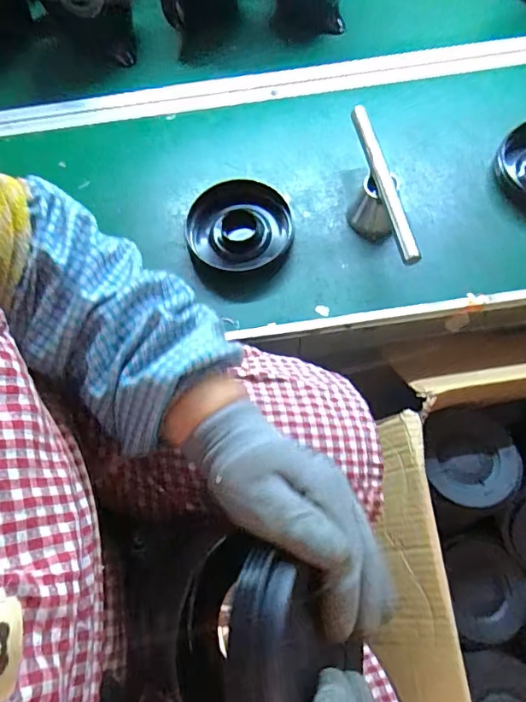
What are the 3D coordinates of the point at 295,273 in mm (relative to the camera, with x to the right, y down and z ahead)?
(37, -87, 558)

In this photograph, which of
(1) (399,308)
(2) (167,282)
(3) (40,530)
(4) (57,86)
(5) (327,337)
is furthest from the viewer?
(4) (57,86)

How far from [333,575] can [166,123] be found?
0.591 meters

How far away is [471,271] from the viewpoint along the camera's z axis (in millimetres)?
553

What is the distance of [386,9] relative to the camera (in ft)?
2.395

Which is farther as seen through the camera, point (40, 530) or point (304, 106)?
point (304, 106)

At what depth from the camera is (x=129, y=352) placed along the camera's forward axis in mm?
304

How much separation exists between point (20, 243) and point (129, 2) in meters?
0.530

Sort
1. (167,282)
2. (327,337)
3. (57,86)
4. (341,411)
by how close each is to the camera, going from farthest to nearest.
1. (57,86)
2. (327,337)
3. (341,411)
4. (167,282)

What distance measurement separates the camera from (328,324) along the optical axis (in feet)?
1.756

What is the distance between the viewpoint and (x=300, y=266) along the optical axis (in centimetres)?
56.1

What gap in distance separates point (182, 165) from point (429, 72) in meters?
0.357

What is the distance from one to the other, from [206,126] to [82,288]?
41.8 cm

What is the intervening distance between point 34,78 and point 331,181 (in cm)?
53.0

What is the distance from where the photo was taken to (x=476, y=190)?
603 millimetres

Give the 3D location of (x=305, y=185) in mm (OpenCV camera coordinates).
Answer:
(51, -201, 599)

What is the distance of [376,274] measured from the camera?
1.825ft

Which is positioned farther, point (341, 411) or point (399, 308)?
point (399, 308)

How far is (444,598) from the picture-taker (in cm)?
45.9

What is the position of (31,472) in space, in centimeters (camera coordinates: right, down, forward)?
(-11.4, 6.0, 24.3)

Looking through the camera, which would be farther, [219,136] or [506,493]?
[219,136]

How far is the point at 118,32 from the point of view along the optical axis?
0.681m

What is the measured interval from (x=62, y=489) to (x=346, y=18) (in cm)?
73.0
